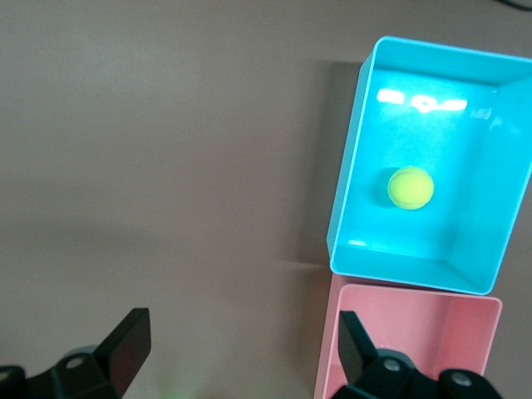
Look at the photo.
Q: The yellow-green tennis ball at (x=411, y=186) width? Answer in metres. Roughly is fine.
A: ~0.06 metres
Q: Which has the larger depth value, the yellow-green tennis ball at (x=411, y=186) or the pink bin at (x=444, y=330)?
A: the pink bin
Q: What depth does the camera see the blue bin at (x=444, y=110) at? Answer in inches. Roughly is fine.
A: ~20 inches
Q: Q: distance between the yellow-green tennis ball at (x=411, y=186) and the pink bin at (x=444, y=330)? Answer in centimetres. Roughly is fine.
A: ~30 centimetres
